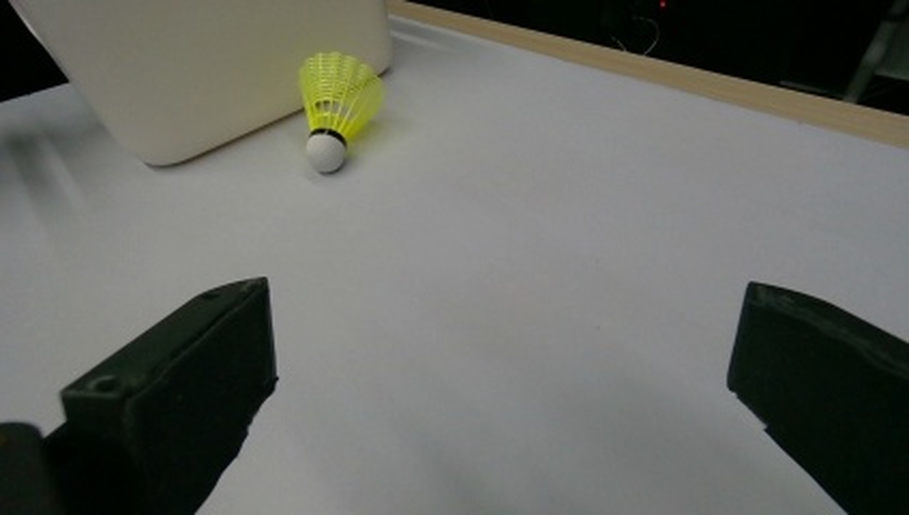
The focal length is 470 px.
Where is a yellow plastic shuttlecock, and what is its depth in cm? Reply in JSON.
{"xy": [341, 91], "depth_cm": 33.1}
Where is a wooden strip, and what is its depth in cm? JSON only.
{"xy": [882, 125], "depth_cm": 30.3}
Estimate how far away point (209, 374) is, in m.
0.061
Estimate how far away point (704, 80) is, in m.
0.393
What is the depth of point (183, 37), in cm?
31.2
